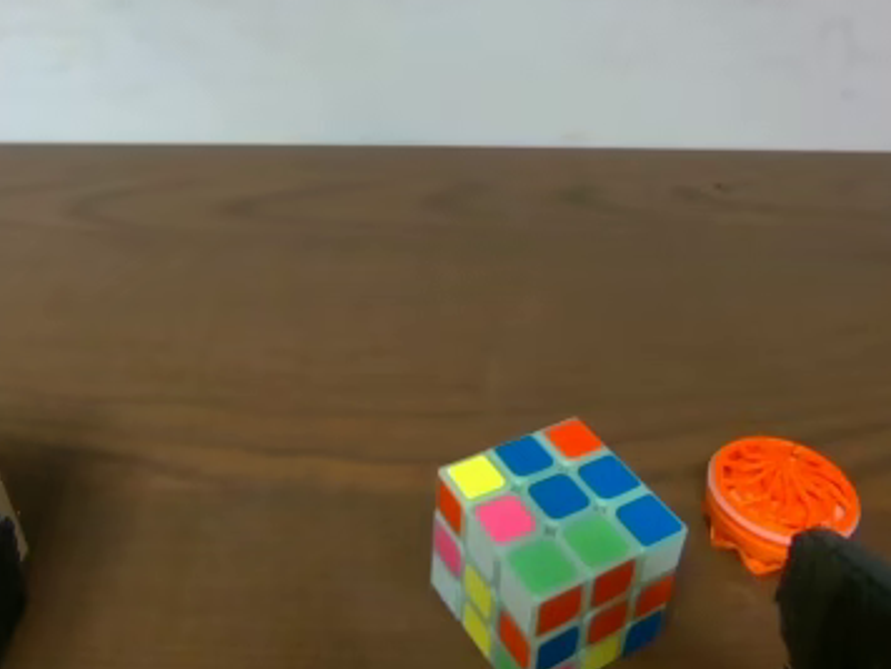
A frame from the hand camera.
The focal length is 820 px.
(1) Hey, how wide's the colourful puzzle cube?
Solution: Somewhere near 0.075 metres.
